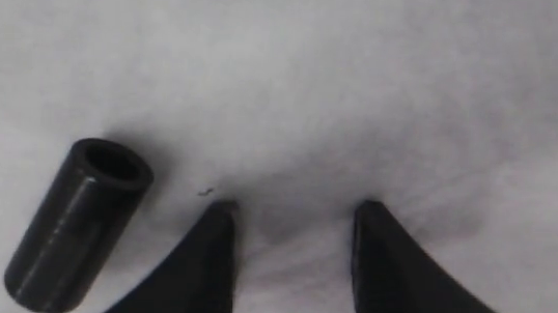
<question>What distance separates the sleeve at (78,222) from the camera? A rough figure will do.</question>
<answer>Looks like 10 centimeters.</answer>
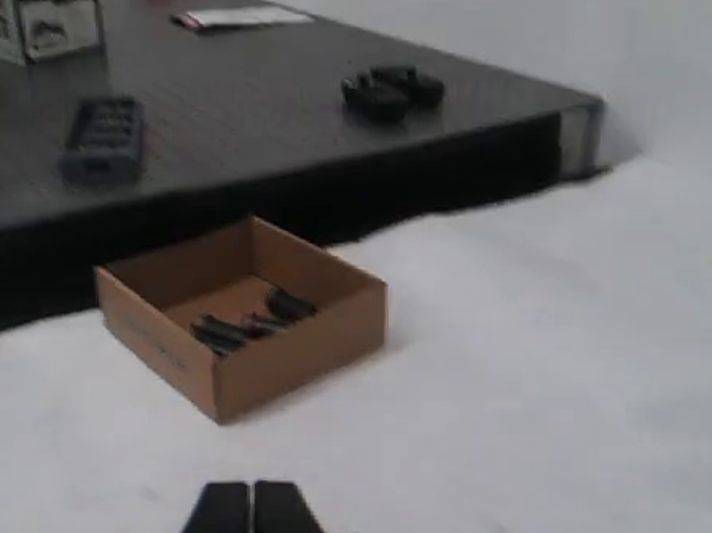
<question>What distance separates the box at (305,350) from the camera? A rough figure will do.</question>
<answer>Looks like 51 centimeters.</answer>
